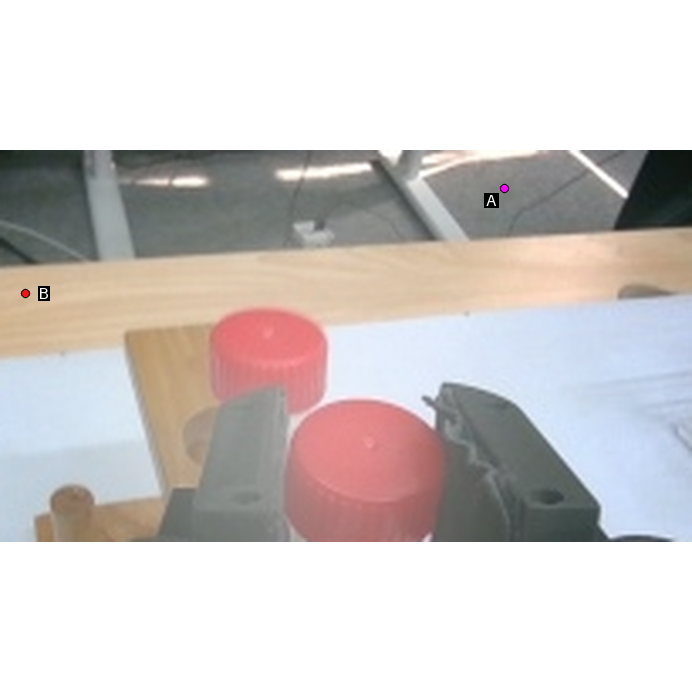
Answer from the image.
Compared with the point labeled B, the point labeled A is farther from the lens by 163.0 centimeters.
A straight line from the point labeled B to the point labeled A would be 176.7 centimeters long.
